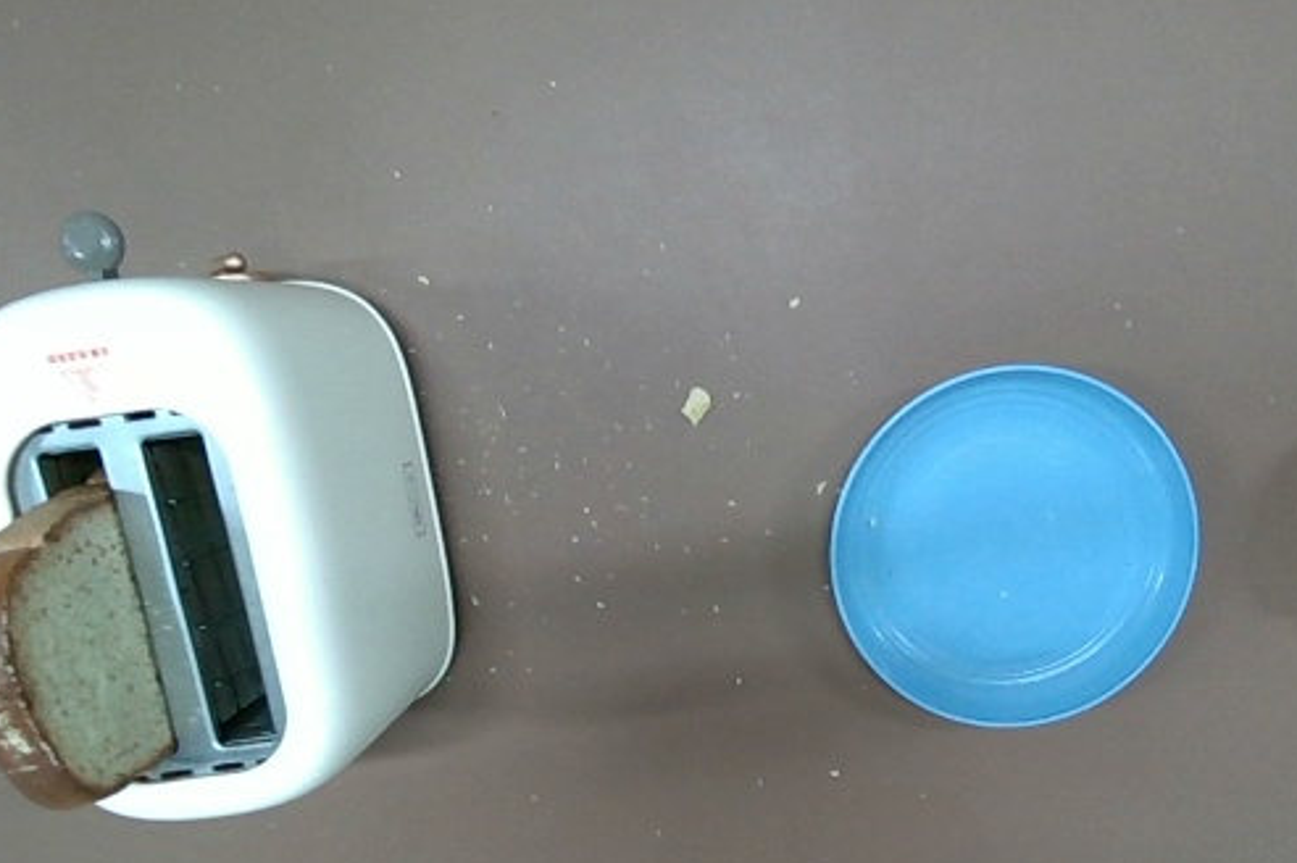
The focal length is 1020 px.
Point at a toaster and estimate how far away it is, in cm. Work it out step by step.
Location: (243, 403)
Edges: (157, 281), (269, 806)
Span in pixels = sqrt((269 - 157)**2 + (806 - 281)**2) = 537 px
Actual span ~ 21.4 cm
Depth = focal length * actual span / span in pixels = 1020 * 21.4 / 537 = 40.6 cm
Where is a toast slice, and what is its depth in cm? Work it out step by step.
Location: (43, 614)
Edges: (18, 520), (89, 801)
Span in pixels = sqrt((89 - 18)**2 + (801 - 520)**2) = 290 px
Actual span ~ 10.4 cm
Depth = focal length * actual span / span in pixels = 1020 * 10.4 / 290 = 36.6 cm
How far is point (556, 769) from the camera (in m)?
0.59
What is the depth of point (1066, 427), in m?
0.55
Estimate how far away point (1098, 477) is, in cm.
55.4
